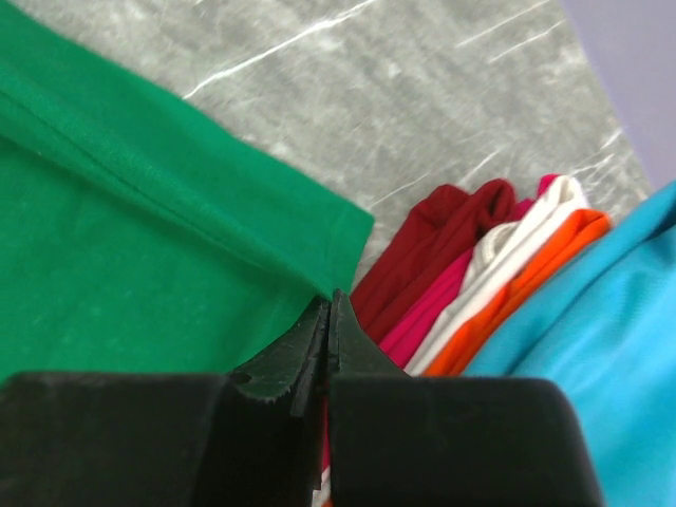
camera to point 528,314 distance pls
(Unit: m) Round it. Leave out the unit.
0.17
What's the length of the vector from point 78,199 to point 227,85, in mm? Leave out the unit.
82
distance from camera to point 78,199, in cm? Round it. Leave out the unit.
17
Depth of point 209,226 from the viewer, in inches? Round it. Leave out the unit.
7
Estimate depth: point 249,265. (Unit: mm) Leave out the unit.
197
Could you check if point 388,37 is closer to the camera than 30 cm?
Yes
